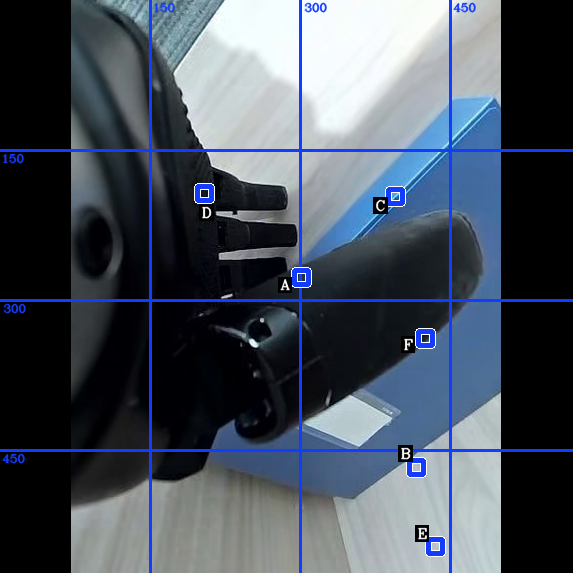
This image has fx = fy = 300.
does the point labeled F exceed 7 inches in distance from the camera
No
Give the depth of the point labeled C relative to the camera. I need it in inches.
Relative to the camera, the point labeled C sits at a depth of 5.6 inches.
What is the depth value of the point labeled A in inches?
The point labeled A is at a depth of 2.6 inches.
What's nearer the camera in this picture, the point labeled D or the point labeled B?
Looking at the point labeled D and the point labeled B, what sits nearer the lens is the point labeled D.
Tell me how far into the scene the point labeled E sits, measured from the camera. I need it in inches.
The distance from the camera to the point labeled E comes out to 11.2 inches.
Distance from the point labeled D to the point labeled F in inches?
The direct distance between the point labeled F and the point labeled D works out to 2.6 inches.
